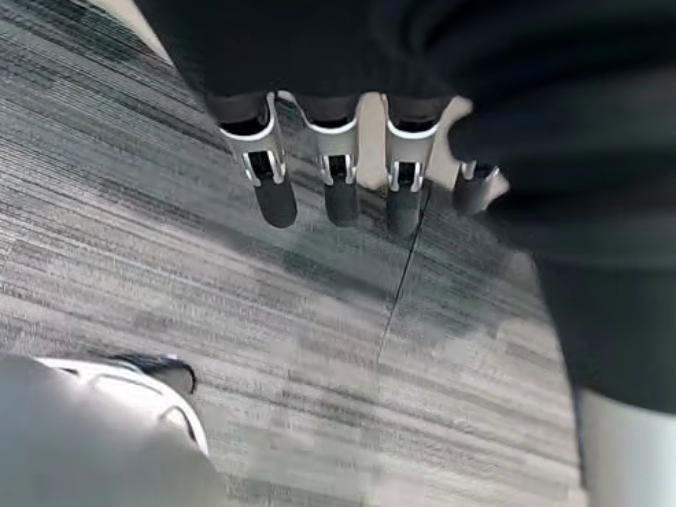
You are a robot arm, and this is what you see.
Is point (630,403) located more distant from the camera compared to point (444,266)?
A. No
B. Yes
A
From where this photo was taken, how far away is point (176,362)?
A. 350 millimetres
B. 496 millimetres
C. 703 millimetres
B
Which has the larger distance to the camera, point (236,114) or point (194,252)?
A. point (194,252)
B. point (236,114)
A
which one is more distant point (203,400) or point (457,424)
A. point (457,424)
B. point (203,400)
A
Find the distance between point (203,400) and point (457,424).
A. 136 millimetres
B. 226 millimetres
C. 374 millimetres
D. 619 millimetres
C
